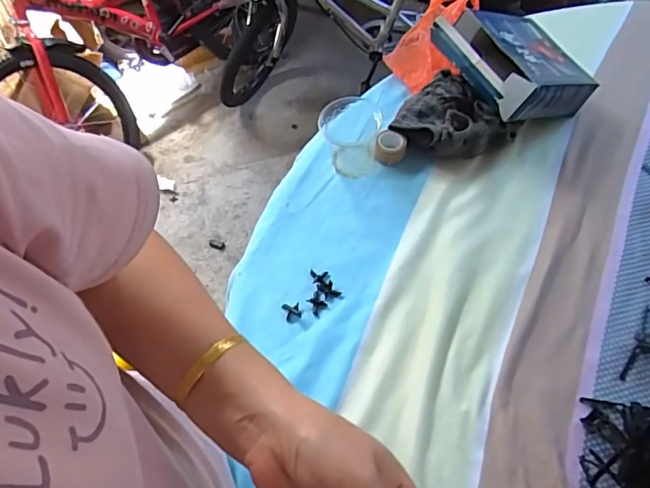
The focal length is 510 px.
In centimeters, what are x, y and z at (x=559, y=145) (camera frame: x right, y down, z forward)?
(29.1, -12.3, 64.3)

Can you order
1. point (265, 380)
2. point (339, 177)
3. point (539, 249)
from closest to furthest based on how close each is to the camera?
point (265, 380), point (539, 249), point (339, 177)

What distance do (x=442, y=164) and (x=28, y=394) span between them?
1.765 feet

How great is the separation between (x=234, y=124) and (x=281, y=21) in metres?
0.413

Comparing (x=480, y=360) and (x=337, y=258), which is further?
(x=337, y=258)

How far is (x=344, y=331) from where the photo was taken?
527mm

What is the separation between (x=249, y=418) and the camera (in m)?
0.277

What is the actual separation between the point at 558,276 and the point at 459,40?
0.285 m

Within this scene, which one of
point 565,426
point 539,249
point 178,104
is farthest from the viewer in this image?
point 178,104

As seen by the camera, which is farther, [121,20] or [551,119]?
[121,20]

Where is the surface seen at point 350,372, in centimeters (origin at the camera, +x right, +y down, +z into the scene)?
(2.5, 12.6, 50.7)

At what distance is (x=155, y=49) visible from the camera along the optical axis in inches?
70.43

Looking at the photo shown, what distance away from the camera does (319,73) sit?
199.9 cm

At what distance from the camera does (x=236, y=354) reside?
11.90 inches

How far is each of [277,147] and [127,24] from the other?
65.4cm

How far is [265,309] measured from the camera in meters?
0.542

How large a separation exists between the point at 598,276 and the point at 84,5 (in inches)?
67.18

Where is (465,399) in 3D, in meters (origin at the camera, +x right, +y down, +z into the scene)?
(0.132, 0.146, 0.488)

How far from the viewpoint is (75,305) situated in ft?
0.739

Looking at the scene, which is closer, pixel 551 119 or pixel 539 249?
pixel 539 249

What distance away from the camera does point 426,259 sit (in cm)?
55.9

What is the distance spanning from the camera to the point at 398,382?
499 mm

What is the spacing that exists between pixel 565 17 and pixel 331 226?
1.703ft
